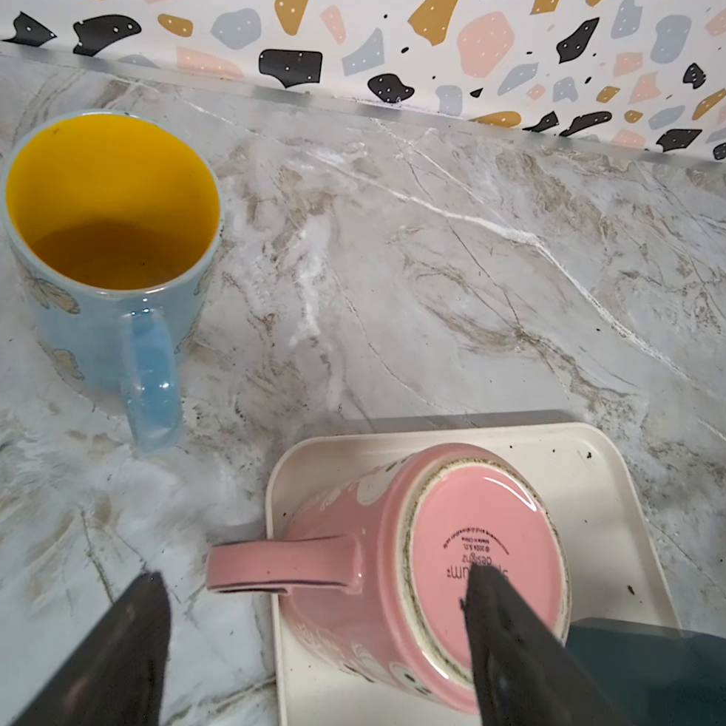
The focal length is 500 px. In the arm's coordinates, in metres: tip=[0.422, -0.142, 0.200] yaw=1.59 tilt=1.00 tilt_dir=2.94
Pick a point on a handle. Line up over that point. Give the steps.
Handle: pixel (146, 344)
Spot straight below the gripper: (195, 609)
Gap right in the image: about -0.040 m
Gap up in the image: about 0.083 m
Image right, in the arm's axes = (cos(yaw), sin(yaw)) = (cos(1.59), sin(1.59)) = (-0.019, 1.000)
Image up, in the arm's axes = (-sin(yaw), cos(yaw)) = (-1.000, -0.019)
Move = gap right * image right + gap up * image up = -0.040 * (-0.019, 1.000) + 0.083 * (-1.000, -0.019) = (-0.082, -0.042) m
Goal = tip + move = (0.422, -0.142) + (-0.082, -0.042) = (0.340, -0.184) m
Length of the move = sqrt((-0.082)^2 + (-0.042)^2) = 0.092 m
Lined up already (within 0.02 m)? 0.092 >= 0.02, so no
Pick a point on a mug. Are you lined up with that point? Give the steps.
Mug: pixel (112, 209)
Spot straight below the gripper: (195, 609)
Gap right in the image: about -0.070 m
Gap up in the image: about 0.172 m
Image right, in the arm's axes = (cos(yaw), sin(yaw)) = (cos(1.59), sin(1.59)) = (-0.019, 1.000)
Image up, in the arm's axes = (-sin(yaw), cos(yaw)) = (-1.000, -0.019)
Move = gap right * image right + gap up * image up = -0.070 * (-0.019, 1.000) + 0.172 * (-1.000, -0.019) = (-0.171, -0.073) m
Goal = tip + move = (0.422, -0.142) + (-0.171, -0.073) = (0.251, -0.215) m
Length of the move = sqrt((-0.171)^2 + (-0.073)^2) = 0.186 m
Lined up (within 0.02 m)? 0.186 >= 0.02, so no
